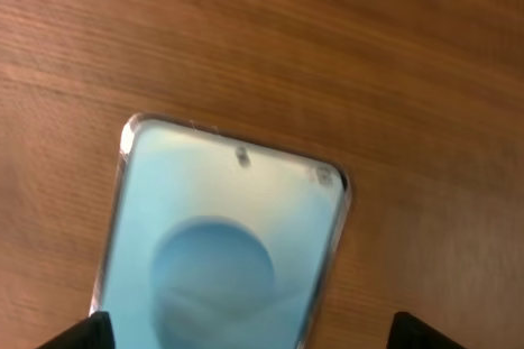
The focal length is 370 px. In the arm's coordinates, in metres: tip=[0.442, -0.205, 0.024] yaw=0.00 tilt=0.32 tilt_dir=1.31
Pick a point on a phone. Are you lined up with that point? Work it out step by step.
Phone: pixel (221, 258)
Going straight down, the gripper lands at: (244, 285)
Error right in the picture ≈ -0.008 m
Error up in the picture ≈ 0.010 m
Picture right, in the arm's axes = (cos(yaw), sin(yaw)) = (cos(0.00), sin(0.00)) = (1.000, 0.000)
Picture up, in the arm's axes = (-sin(yaw), cos(yaw)) = (0.000, 1.000)
Move = error right · picture right + error up · picture up = -0.008 · (1.000, 0.000) + 0.010 · (0.000, 1.000) = (-0.008, 0.010) m
Goal = tip + move = (0.442, -0.205) + (-0.008, 0.010) = (0.434, -0.195) m
Distance to move = √((-0.008)² + 0.010²) = 0.013 m
Lined up (within 0.02 m)? 0.013 < 0.02, so yes
